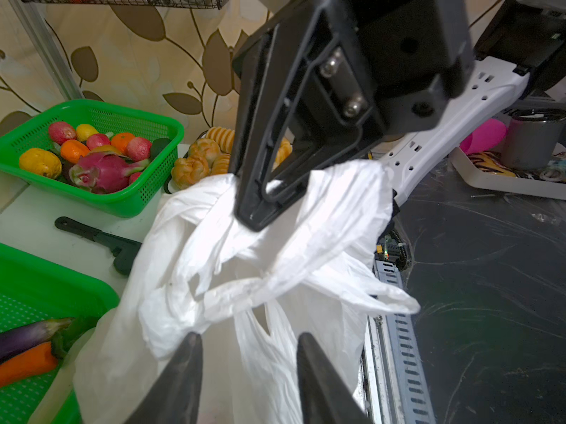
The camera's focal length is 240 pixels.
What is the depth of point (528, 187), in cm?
52.2
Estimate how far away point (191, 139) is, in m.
0.745
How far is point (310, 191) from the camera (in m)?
0.095
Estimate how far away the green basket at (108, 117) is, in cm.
56.8
